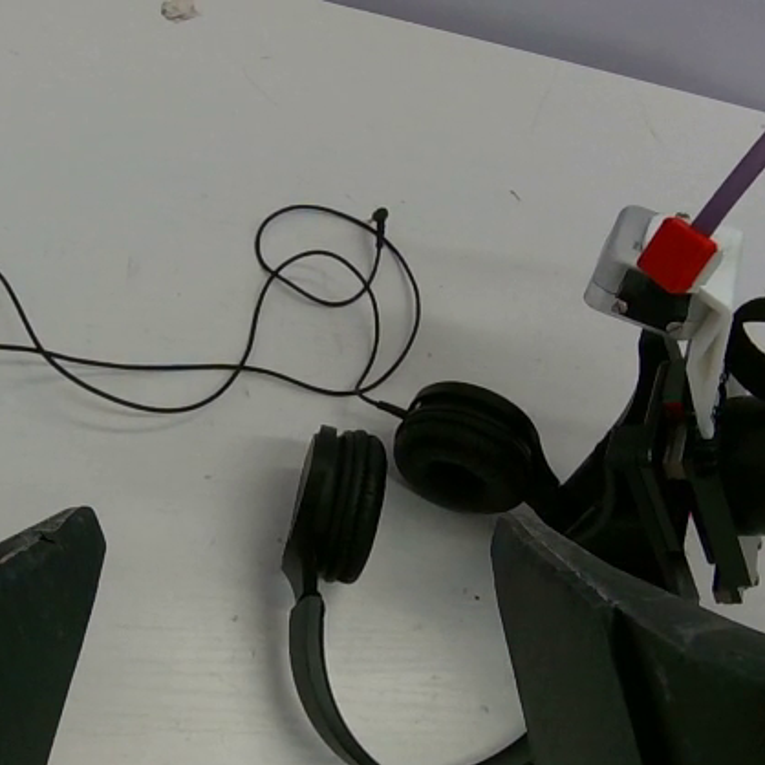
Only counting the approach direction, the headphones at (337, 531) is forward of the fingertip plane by 8 centimeters.
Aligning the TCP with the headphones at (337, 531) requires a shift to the right.
